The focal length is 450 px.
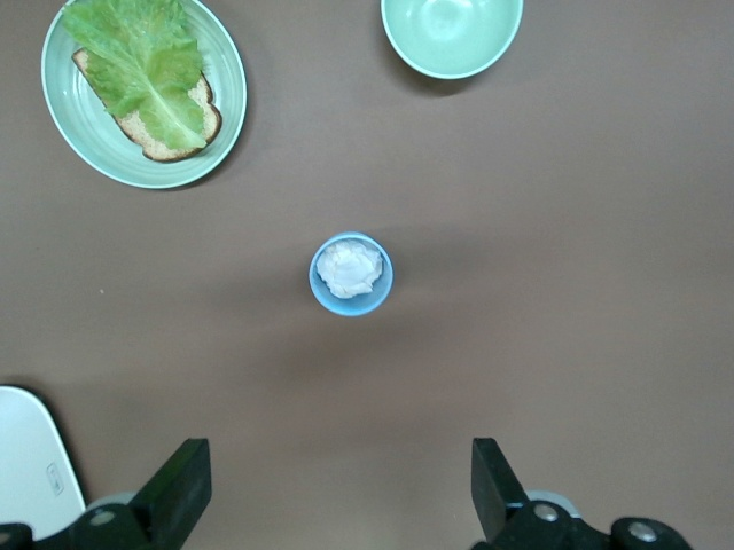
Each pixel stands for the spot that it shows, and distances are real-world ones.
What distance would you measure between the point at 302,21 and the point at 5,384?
0.55 metres

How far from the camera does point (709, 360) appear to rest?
0.58m

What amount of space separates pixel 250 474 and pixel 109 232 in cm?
34.7

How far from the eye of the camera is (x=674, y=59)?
0.49 metres

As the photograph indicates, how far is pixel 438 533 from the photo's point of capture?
2.011 feet

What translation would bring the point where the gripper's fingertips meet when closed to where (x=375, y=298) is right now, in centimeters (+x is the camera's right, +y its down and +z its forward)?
(1.5, -4.3, 29.7)

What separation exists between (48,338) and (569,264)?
62.9cm

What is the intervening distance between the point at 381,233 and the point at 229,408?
289 mm

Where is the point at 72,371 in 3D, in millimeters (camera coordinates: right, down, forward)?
(-360, 111, 532)

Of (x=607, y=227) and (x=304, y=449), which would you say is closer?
(x=607, y=227)

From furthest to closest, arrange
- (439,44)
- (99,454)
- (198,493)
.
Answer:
1. (99,454)
2. (439,44)
3. (198,493)

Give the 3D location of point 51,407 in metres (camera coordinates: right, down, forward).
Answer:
(-0.393, 0.157, 0.541)

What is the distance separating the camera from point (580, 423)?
1.924 feet

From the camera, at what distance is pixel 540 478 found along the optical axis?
602 millimetres

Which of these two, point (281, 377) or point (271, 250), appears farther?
point (281, 377)

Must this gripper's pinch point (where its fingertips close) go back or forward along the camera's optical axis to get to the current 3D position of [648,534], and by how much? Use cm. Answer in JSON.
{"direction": "back", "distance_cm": 7.1}

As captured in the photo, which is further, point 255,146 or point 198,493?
point 255,146

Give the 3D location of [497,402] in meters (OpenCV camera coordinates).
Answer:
(0.163, 0.159, 0.573)

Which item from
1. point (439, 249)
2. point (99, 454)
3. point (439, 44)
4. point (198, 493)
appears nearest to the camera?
point (198, 493)

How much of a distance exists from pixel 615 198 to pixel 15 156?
675 millimetres

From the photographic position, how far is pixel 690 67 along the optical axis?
19.42 inches

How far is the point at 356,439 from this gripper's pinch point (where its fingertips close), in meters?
0.43

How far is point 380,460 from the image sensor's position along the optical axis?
1.910ft

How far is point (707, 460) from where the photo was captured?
24.04 inches

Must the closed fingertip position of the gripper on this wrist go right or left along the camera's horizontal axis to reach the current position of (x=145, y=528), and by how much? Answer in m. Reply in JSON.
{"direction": "left", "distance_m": 0.046}

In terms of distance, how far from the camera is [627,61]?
48.8 cm

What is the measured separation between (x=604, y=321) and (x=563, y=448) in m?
0.18
